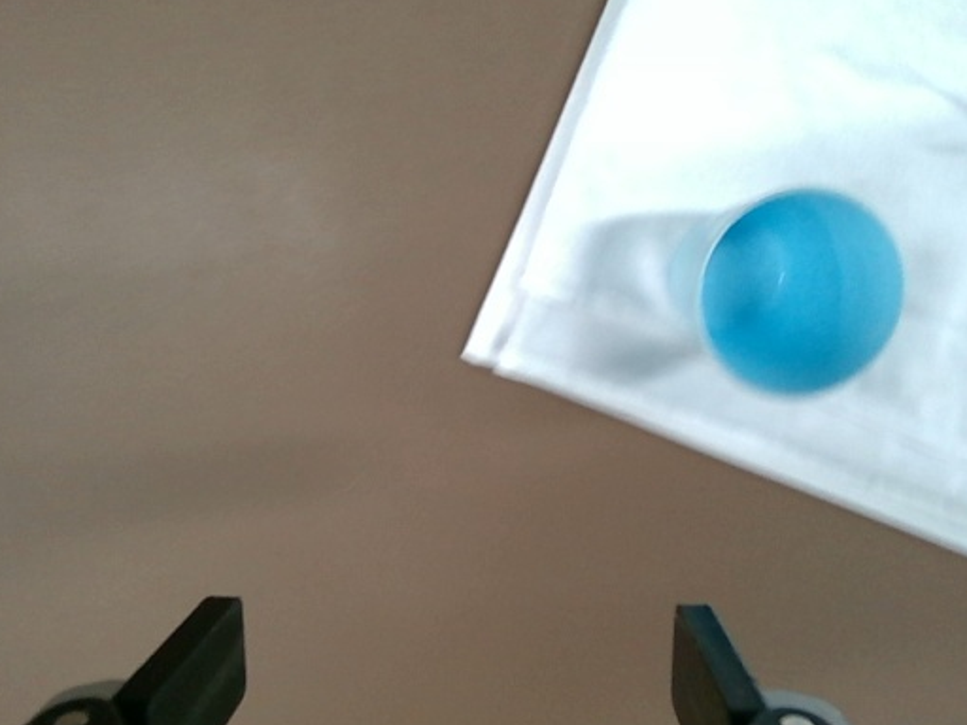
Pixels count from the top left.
Check whether the blue cup measures more than 20 centimetres from side to side. -> No
At what distance from the camera does the blue cup appear? -> 33 centimetres
